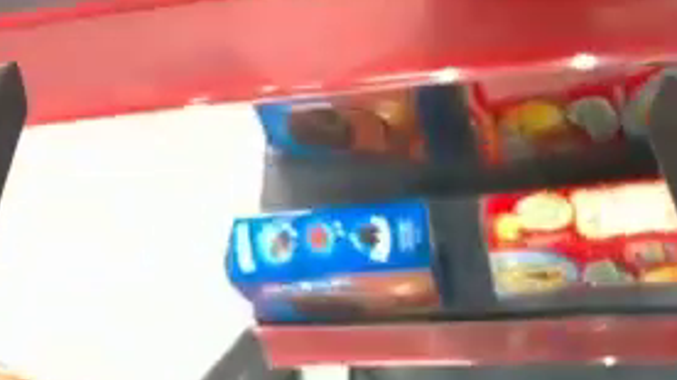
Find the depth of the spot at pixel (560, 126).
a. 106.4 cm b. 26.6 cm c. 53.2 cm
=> c. 53.2 cm
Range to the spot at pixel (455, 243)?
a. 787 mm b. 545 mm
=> b. 545 mm
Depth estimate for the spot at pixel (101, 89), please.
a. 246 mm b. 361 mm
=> a. 246 mm
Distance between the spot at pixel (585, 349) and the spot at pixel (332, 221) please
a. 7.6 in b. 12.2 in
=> a. 7.6 in
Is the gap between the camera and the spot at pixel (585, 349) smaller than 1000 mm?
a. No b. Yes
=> b. Yes
